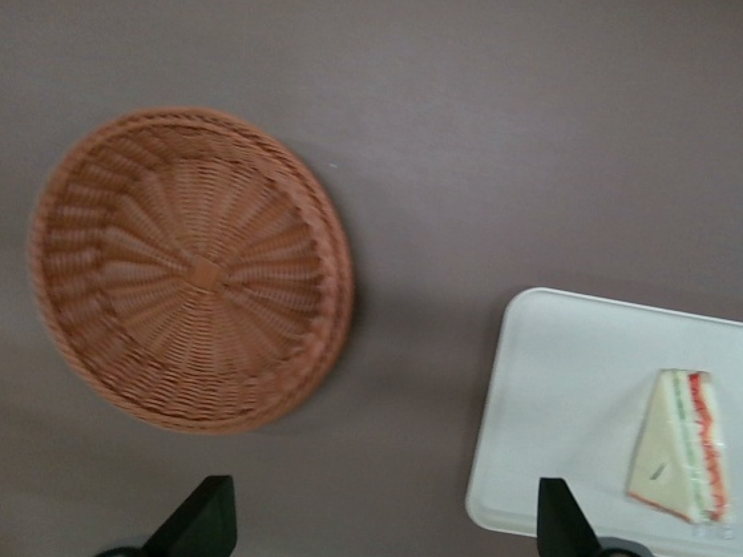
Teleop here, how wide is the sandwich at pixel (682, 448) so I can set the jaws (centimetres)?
8.5 cm

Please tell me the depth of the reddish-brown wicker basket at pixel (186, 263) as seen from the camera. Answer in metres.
0.496 m

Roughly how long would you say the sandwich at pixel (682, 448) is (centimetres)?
14.3 cm

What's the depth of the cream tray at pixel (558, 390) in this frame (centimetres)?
52.6 cm

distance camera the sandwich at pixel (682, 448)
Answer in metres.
0.476 m

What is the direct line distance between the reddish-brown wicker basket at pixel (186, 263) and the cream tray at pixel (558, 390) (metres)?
0.389 m

